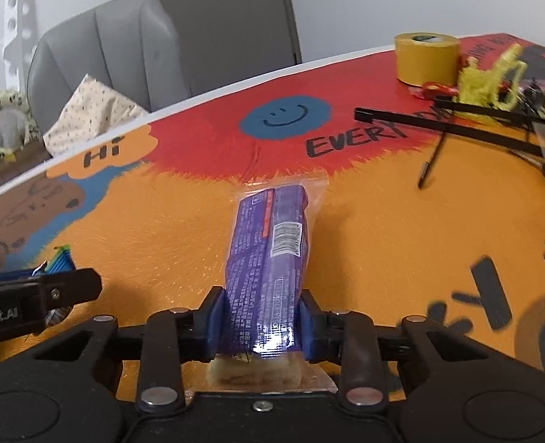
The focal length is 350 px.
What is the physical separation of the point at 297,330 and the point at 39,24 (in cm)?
193.1

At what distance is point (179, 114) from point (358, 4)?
3.350 feet

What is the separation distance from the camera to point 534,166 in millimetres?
231

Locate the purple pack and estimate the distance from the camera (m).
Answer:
(269, 267), 0.143 m

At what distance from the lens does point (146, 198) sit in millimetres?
294

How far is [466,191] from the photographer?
0.229 metres

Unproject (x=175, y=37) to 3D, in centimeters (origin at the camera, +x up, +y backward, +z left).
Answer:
(45.1, -75.6, 23.7)

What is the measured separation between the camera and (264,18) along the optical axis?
1668 mm

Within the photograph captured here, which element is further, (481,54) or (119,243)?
(481,54)

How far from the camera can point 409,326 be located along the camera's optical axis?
0.088 meters

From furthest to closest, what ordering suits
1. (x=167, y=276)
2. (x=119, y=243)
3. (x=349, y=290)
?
(x=119, y=243) → (x=167, y=276) → (x=349, y=290)

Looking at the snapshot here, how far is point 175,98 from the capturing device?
2.751 feet

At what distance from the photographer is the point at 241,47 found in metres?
1.739

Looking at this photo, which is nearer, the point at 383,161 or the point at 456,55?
the point at 383,161

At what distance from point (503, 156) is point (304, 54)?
176.6 centimetres

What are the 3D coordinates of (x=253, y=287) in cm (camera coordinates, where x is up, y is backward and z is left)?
(-2.6, -13.7, 0.7)

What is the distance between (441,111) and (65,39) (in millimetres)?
968

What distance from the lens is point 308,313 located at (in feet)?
0.363
